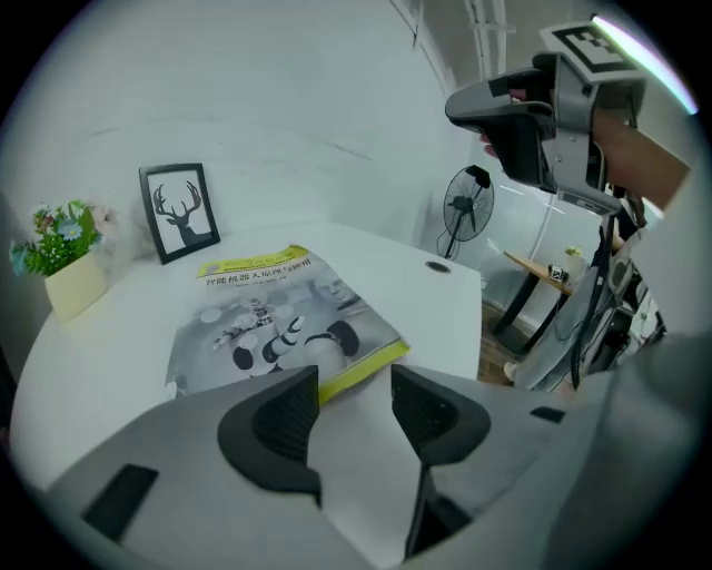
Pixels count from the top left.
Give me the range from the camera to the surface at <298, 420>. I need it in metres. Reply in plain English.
The distance between the lens and the surface at <298, 420> is 0.067 m.
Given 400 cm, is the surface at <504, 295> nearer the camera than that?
Yep.
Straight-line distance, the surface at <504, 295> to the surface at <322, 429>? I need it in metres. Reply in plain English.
Straight-line distance, the surface at <504, 295> to the surface at <322, 429>: 2.601 m.
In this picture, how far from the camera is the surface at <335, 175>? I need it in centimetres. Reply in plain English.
The surface at <335, 175> lies at roughly 61.3 cm from the camera.
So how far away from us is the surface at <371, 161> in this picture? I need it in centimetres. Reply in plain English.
Relative to the camera, the surface at <371, 161> sits at a depth of 73.7 cm.
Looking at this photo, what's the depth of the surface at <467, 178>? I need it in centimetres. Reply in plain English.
The camera is separated from the surface at <467, 178> by 130.3 cm.
